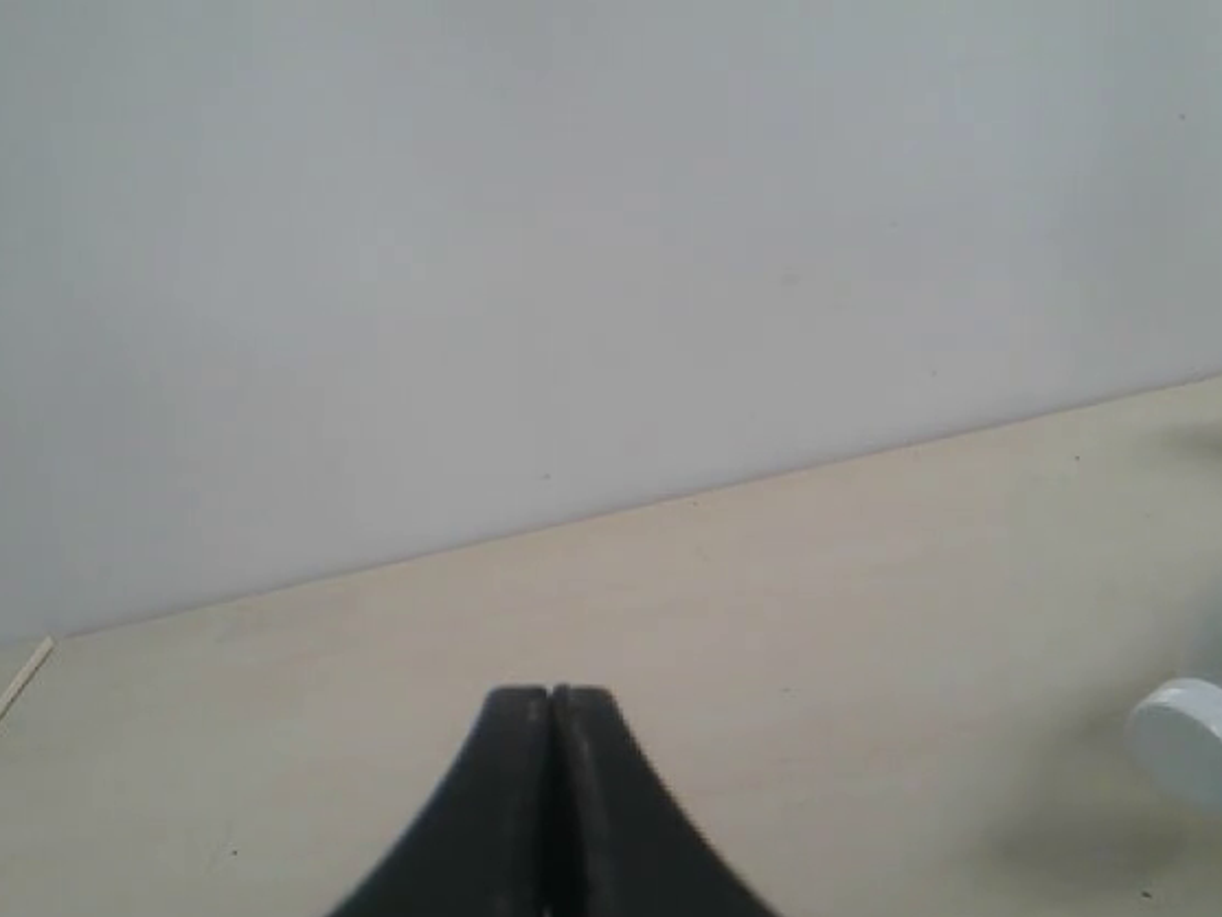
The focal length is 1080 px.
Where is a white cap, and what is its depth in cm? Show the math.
Location: (1190, 733)
Opposite edges: (1190, 678), (1190, 801)
Apparent size = 801 - 678 = 123 px
Physical size ≈ 3.7 cm
Depth = focal length * physical size / apparent size = 1080 * 3.7 / 123 = 32.5 cm
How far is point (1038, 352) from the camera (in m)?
0.661
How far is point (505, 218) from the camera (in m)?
0.604
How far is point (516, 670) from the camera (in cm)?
54.9
